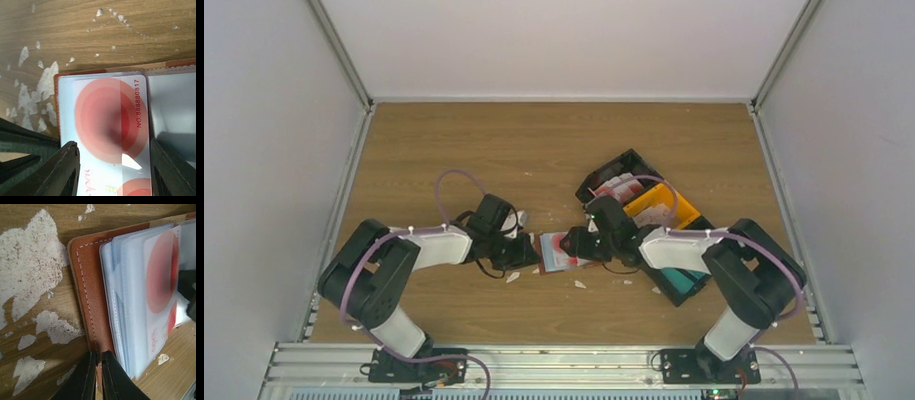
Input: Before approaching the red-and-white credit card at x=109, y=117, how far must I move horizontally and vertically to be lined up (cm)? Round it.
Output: 0 to the left, then 1 up
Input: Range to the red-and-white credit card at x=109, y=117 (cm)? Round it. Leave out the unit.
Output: 11
